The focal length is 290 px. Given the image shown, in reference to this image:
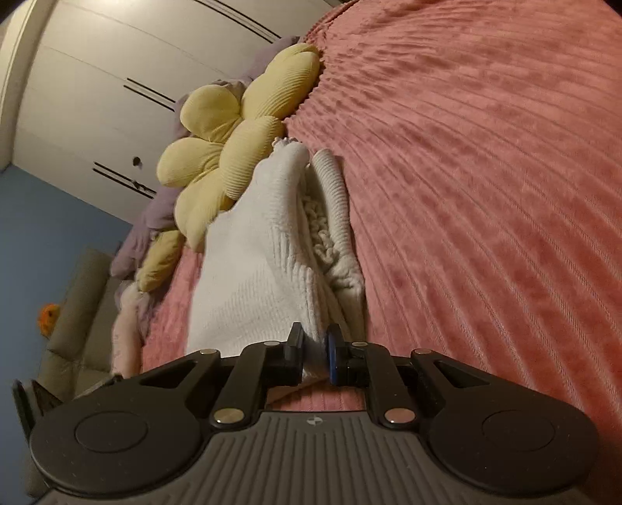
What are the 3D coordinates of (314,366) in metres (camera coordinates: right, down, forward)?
(0.000, 0.048, 0.130)

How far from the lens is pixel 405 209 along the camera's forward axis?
165mm

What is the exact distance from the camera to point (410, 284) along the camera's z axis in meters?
0.141

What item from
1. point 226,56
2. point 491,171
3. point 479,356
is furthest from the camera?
point 226,56

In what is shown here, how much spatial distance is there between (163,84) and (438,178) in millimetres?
2239

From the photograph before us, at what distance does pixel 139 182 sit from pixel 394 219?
2.563 m

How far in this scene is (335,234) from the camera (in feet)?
0.663

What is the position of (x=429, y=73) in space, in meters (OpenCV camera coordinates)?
(0.096, -0.159, 0.191)

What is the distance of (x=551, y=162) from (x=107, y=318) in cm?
204.6

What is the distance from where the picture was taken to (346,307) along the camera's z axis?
16.6cm

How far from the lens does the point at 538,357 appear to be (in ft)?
0.248

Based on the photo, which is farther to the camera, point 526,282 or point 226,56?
point 226,56

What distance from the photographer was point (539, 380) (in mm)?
72

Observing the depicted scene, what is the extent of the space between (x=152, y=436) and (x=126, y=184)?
106.08 inches

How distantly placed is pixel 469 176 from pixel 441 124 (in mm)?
55

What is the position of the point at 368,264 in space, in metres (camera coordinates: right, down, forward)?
(0.033, 0.001, 0.175)

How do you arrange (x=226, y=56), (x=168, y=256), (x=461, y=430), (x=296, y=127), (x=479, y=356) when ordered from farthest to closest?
(x=226, y=56)
(x=168, y=256)
(x=296, y=127)
(x=479, y=356)
(x=461, y=430)

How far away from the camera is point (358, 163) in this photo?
22.6cm

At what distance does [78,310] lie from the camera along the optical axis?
1.369 m

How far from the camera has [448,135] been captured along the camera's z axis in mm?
153

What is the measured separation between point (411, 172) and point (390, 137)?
0.049 meters

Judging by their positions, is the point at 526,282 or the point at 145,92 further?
the point at 145,92

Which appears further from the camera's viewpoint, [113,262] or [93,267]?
[93,267]
